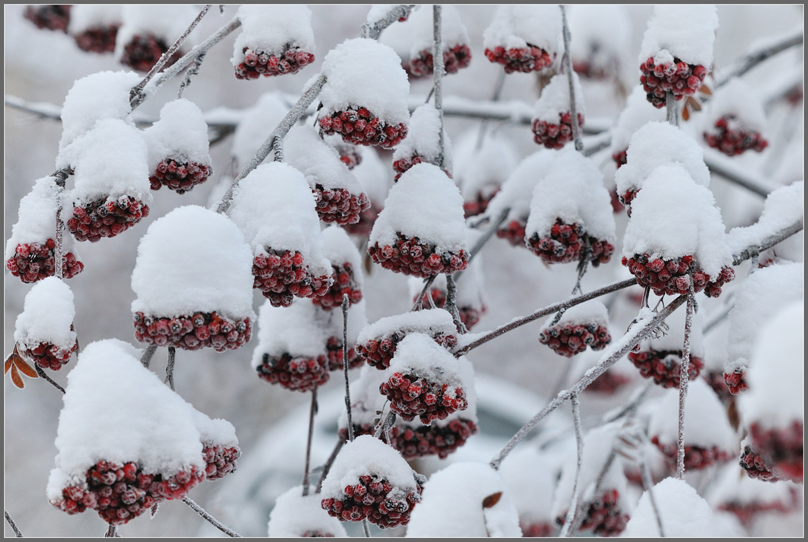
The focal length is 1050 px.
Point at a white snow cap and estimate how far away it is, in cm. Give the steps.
Location: (118, 421)
Opposite edges: (63, 407), (198, 437)
Span in pixels = √((198 − 63)² + (437 − 407)²) = 138 px
Actual span ≈ 7.9 cm
Depth = focal length × actual span / span in pixels = 1050 × 7.9 / 138 = 60.1 cm
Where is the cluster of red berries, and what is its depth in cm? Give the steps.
Location: (125, 491)
Opposite edges: (51, 502), (203, 478)
Span in pixels = √((203 − 51)² + (502 − 478)²) = 154 px
Actual span ≈ 8.6 cm
Depth = focal length × actual span / span in pixels = 1050 × 8.6 / 154 = 58.6 cm
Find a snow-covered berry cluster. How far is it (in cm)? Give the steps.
Location: (193, 330)
Opposite edges: (135, 328), (251, 334)
Span in pixels = √((251 − 135)² + (334 − 328)²) = 116 px
Actual span ≈ 6.7 cm
Depth = focal length × actual span / span in pixels = 1050 × 6.7 / 116 = 60.6 cm
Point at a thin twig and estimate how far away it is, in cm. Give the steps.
Location: (211, 518)
Opposite edges: (182, 497), (241, 537)
Span in pixels = √((241 − 182)² + (537 − 497)²) = 71 px
Actual span ≈ 4.5 cm
Depth = focal length × actual span / span in pixels = 1050 × 4.5 / 71 = 66.5 cm
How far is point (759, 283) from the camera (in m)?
0.749
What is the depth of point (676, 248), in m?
0.679
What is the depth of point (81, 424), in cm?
59.1
